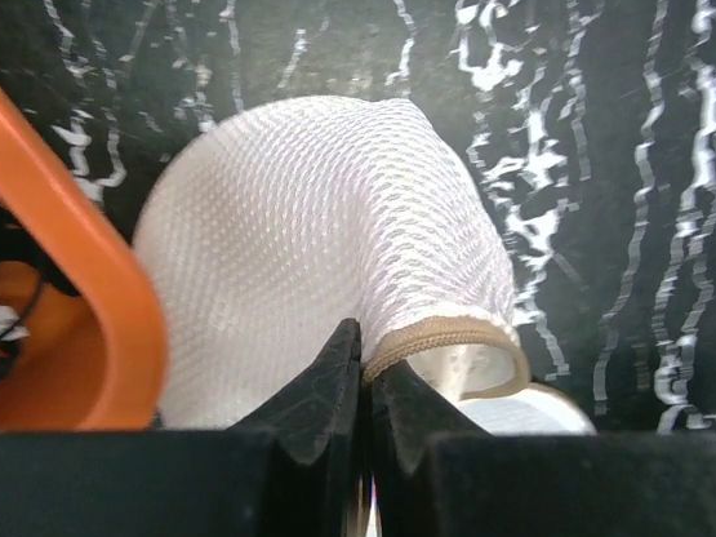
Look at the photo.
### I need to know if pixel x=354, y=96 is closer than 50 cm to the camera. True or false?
true

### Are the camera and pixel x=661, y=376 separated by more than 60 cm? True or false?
false

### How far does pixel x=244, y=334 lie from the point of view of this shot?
Around 18.0 cm.

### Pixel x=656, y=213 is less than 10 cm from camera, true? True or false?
false

